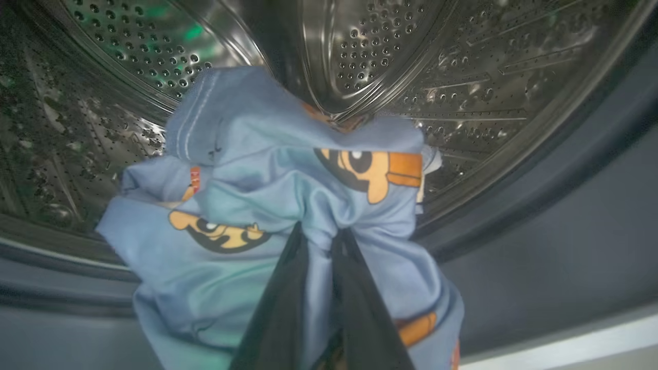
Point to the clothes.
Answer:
[247, 170]

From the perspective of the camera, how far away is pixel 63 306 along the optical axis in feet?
0.410

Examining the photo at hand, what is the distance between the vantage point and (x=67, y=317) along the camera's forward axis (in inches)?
4.84

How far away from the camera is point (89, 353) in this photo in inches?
4.74

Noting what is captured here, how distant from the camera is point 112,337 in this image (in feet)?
0.432

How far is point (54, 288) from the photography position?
12.7 centimetres

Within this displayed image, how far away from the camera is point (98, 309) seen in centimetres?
13.7

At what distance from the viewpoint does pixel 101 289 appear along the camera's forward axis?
14.5cm

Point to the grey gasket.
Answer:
[565, 206]

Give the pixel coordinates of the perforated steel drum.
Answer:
[462,77]
